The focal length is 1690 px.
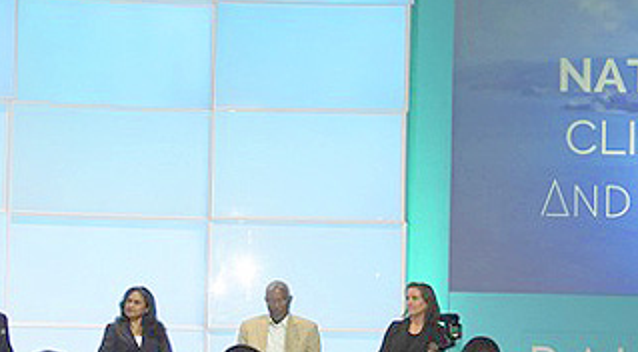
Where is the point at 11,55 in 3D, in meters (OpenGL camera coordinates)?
(-1.96, 0.77, -10.87)

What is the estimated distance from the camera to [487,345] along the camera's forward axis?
288 inches

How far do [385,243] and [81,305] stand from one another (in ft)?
6.58

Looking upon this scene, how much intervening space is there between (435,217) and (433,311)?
1.42 metres

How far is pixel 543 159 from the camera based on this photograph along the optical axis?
36.9 feet

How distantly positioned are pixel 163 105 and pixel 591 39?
288 cm

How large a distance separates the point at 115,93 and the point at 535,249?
295 centimetres

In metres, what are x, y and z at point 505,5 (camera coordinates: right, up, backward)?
(1.24, 1.14, -11.28)

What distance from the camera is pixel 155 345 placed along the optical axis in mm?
9762

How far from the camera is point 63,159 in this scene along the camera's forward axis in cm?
1103

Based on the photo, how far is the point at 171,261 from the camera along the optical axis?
36.4 feet

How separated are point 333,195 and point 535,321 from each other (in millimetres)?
1572

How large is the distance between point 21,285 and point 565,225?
11.7 feet

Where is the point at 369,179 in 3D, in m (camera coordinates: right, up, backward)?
(0.33, -0.02, -11.16)

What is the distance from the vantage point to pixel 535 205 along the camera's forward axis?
11.2 meters

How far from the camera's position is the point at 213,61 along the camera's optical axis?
1114 centimetres

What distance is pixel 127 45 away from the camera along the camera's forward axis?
1106 cm

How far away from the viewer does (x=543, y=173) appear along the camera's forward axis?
11247 mm
